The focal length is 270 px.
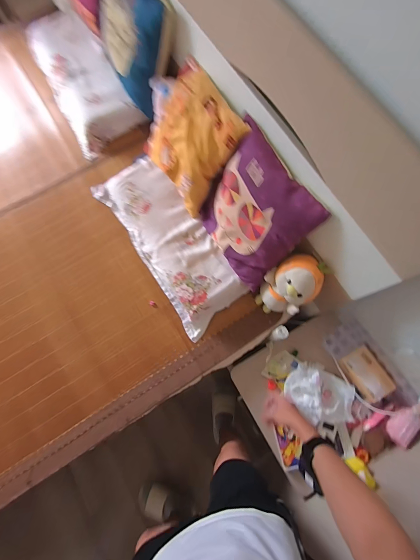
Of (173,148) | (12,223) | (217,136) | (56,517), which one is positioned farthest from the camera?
(56,517)

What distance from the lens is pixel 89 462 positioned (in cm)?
127.1

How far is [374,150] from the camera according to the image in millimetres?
528

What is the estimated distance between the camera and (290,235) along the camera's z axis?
67.8cm

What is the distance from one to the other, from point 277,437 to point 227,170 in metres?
0.845

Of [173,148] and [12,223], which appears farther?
[12,223]

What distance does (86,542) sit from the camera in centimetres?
116.3

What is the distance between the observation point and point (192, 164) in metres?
0.803

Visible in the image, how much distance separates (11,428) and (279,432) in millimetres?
838

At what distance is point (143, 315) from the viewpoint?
92.3 cm

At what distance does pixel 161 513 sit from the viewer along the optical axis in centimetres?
110.5

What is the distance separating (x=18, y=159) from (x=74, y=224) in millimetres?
337

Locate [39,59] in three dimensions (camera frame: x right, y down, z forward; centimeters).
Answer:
(-69.4, -89.8, 110.9)

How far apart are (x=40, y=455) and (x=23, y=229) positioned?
745 millimetres

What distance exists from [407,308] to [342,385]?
337 millimetres

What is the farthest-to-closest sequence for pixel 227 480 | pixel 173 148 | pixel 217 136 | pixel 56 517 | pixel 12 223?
1. pixel 56 517
2. pixel 12 223
3. pixel 173 148
4. pixel 217 136
5. pixel 227 480

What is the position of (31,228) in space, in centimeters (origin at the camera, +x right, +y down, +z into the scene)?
(-64.1, -18.4, 98.0)

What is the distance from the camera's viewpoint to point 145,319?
3.019ft

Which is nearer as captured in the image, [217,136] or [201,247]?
[217,136]

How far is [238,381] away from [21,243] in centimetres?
90.5

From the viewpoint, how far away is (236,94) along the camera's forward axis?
734 millimetres

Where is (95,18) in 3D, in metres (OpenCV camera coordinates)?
(-0.406, -0.929, 0.967)

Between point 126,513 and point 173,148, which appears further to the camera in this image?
point 126,513
